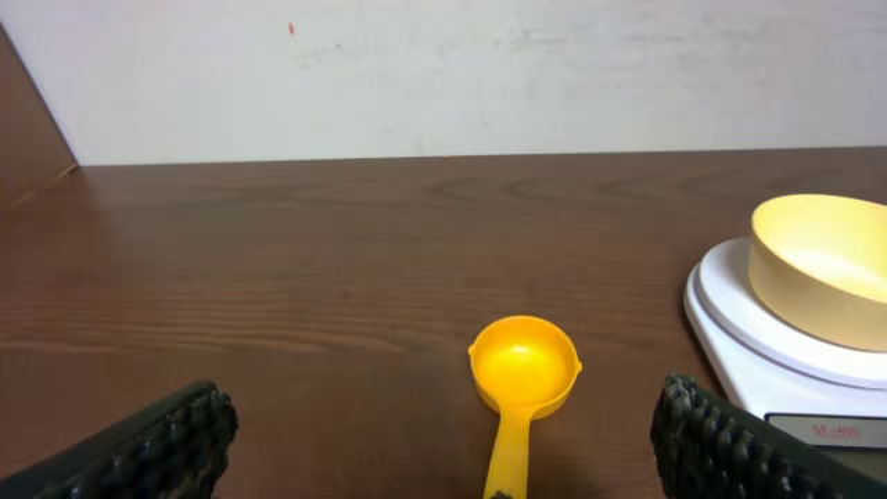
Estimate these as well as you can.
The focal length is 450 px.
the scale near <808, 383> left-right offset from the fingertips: 21 cm right
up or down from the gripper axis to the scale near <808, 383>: Down
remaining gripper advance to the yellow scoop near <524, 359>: 16 cm
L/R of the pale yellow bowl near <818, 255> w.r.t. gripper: Right
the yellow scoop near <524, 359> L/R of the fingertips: Right
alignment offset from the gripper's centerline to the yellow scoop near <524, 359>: 5 cm right and 12 cm down
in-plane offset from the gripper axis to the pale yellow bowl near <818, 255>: 26 cm right and 7 cm down
